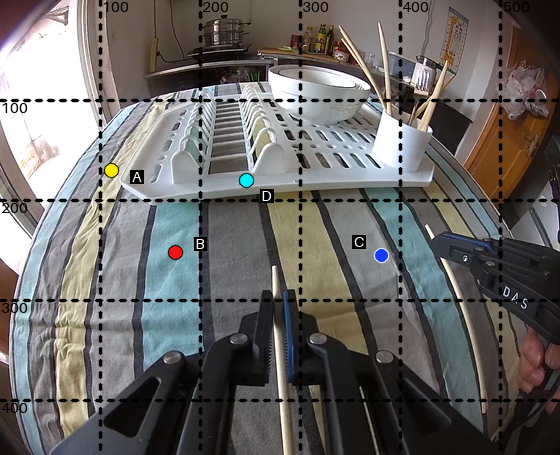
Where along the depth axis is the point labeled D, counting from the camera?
187 mm

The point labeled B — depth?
152 mm

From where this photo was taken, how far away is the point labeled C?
161 mm

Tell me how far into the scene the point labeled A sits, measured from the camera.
213 mm

